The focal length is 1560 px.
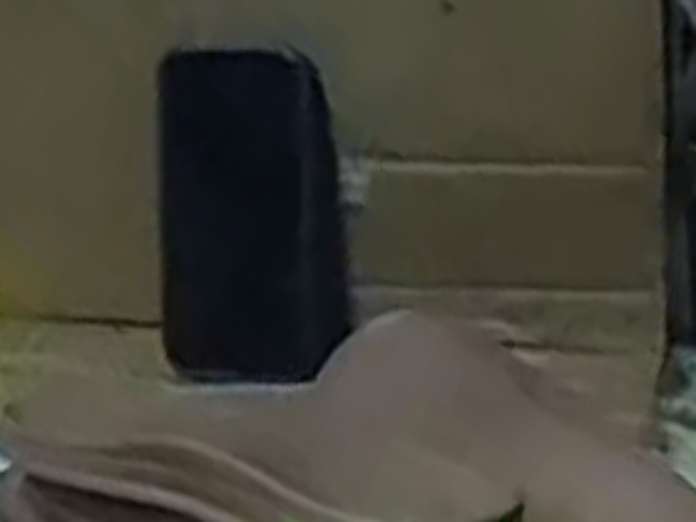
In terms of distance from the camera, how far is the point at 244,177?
781 mm

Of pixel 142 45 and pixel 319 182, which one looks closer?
pixel 319 182

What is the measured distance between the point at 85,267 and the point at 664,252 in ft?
1.110

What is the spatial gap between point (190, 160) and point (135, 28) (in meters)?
0.125

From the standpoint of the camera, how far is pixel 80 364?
2.777 ft

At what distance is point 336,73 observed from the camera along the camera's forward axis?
84.0 centimetres

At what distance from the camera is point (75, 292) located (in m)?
0.921

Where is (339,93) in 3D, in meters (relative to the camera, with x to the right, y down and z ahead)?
(-0.005, -0.091, 0.849)

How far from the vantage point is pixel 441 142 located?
2.768ft

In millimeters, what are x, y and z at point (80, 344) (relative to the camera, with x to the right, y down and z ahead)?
(-145, 45, 855)

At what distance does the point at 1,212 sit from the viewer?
2.959 feet

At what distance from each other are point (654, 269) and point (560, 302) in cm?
5.0

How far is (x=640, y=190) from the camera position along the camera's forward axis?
76.1 cm

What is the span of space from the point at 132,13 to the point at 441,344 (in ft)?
0.953

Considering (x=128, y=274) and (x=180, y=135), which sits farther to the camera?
(x=128, y=274)

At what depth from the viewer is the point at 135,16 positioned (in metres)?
0.865

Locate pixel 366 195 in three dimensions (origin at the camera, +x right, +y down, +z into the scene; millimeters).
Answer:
(10, -35, 821)

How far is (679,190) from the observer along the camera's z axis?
2.622ft

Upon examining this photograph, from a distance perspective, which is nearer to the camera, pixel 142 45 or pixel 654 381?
pixel 654 381

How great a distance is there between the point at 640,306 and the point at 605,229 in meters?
0.045

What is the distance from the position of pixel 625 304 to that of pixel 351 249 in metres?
0.158
